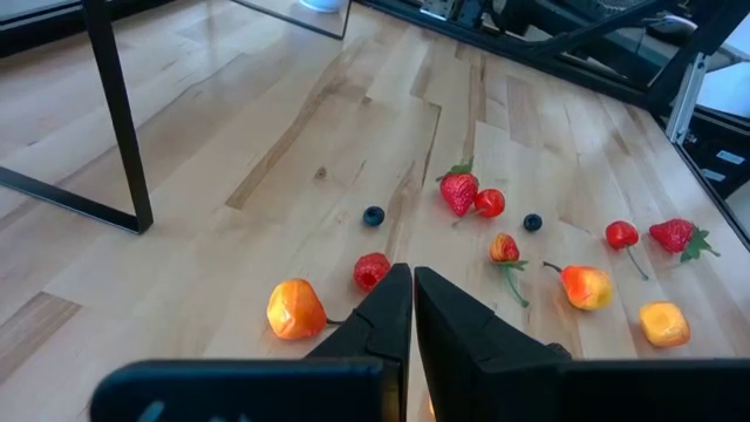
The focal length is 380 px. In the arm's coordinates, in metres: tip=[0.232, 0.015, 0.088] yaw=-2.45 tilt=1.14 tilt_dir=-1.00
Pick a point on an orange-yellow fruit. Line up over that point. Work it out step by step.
Orange-yellow fruit: pixel (665, 326)
Where the gripper would land: (339, 415)
Error right in the picture: about 0.226 m
Error up in the picture: about 0.069 m
Picture right, in the arm's axes = (cos(yaw), sin(yaw)) = (cos(-2.45), sin(-2.45)) = (-0.770, -0.638)
Picture up, in the arm's axes = (-sin(yaw), cos(yaw)) = (0.638, -0.770)
Move = error right * picture right + error up * picture up = 0.226 * (-0.770, -0.638) + 0.069 * (0.638, -0.770) = (-0.130, -0.197) m
Target = tip + move = (0.232, 0.015) + (-0.130, -0.197) = (0.102, -0.182) m
Distance to move = sqrt((-0.130)^2 + (-0.197)^2) = 0.236 m
Lined up before the move (within 0.02 m)? 0.236 >= 0.02, so no
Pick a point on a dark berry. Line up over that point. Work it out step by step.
Dark berry: pixel (373, 217)
Where the gripper would land: (339, 415)
Error right in the picture: about 0.015 m
Error up in the picture: about 0.138 m
Picture right, in the arm's axes = (cos(yaw), sin(yaw)) = (cos(-2.45), sin(-2.45)) = (-0.770, -0.638)
Picture up, in the arm's axes = (-sin(yaw), cos(yaw)) = (0.638, -0.770)
Move = error right * picture right + error up * picture up = 0.015 * (-0.770, -0.638) + 0.138 * (0.638, -0.770) = (0.076, -0.116) m
Target = tip + move = (0.232, 0.015) + (0.076, -0.116) = (0.308, -0.101) m
Distance to move = sqrt(0.076^2 + (-0.116)^2) = 0.139 m
Lined up before the move (within 0.02 m)? 0.139 >= 0.02, so no
